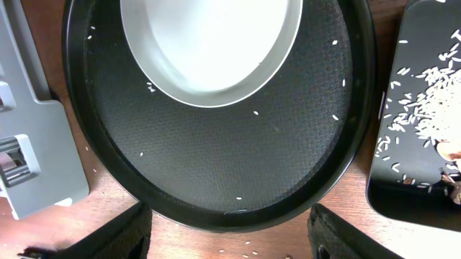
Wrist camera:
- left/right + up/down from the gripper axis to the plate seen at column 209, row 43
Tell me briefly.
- It's 0.02 metres to the left and 0.05 metres up.
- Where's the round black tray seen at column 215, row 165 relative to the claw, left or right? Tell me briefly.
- Left, no doubt.
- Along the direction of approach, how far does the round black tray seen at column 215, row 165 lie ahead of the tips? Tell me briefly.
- 0.18 metres in the pointing direction.
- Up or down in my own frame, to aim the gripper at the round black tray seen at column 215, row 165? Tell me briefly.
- The gripper should go down.
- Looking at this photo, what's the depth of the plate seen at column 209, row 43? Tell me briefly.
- About 0.25 metres.
